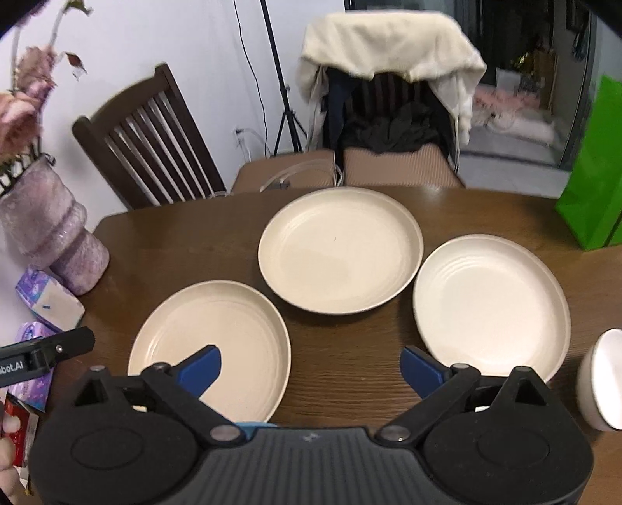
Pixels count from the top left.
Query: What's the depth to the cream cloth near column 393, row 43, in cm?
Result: Around 72.0cm.
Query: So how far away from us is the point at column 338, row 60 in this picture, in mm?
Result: Approximately 762mm.
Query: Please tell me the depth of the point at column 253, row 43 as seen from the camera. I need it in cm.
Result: That's 102.0cm.
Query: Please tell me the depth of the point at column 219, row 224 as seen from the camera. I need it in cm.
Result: Around 45.3cm.
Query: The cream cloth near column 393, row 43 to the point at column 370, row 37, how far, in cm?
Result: The distance is about 8.2cm.
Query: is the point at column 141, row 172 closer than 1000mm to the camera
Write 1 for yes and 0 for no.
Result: 1
